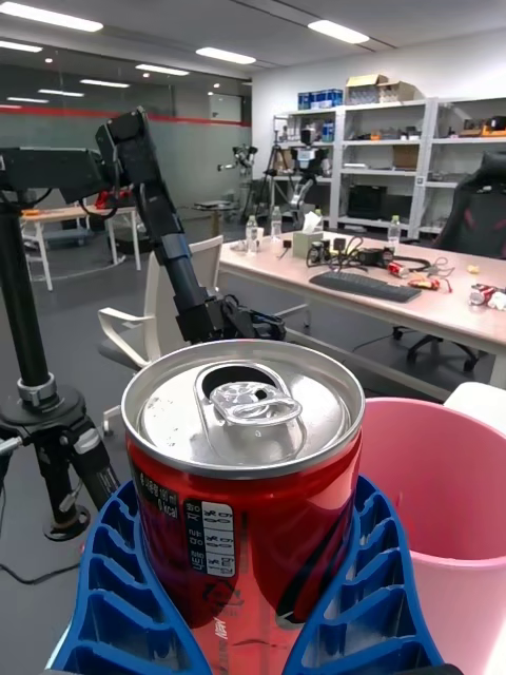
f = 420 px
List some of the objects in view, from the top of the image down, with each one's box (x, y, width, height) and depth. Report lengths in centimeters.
- cardboard box: [346, 74, 42, 31], 637.2 cm
- cardboard box: [377, 80, 39, 23], 610.2 cm
- metal shelving unit: [275, 97, 231, 140], 618.6 cm
- cardboard box: [393, 146, 26, 25], 638.2 cm
- cardboard box: [273, 149, 20, 24], 664.9 cm
- black office chair: [407, 153, 99, 219], 268.0 cm
- black tripod: [0, 192, 119, 349], 52.0 cm
- clear plastic bottle: [270, 206, 13, 37], 271.8 cm
- clear plastic bottle: [313, 208, 11, 25], 226.5 cm
- clear plastic bottle: [388, 215, 14, 38], 221.0 cm
- clear plastic bottle: [246, 215, 12, 39], 232.2 cm
- tissue box: [292, 232, 32, 27], 218.0 cm
- beige office chair: [98, 236, 124, 197], 187.6 cm
- black keyboard: [310, 271, 112, 32], 170.7 cm
- pink trash bin: [361, 399, 145, 276], 35.3 cm

